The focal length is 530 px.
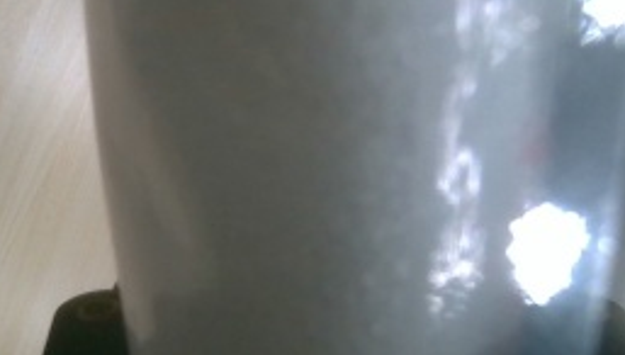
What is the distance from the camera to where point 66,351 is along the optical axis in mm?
66

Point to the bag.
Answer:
(329, 173)

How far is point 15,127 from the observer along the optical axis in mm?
242

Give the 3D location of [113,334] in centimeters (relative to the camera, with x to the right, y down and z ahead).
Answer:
(-2.8, 2.2, 7.0)

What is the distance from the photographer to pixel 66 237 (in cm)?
33.6

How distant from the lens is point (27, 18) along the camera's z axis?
8.69 inches

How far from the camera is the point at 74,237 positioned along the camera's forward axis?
0.347 metres

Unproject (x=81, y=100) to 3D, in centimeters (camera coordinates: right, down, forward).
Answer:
(-13.2, -4.4, 29.1)

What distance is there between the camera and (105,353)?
6.6cm

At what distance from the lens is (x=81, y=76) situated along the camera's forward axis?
28.2 cm

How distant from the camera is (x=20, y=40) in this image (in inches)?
8.71
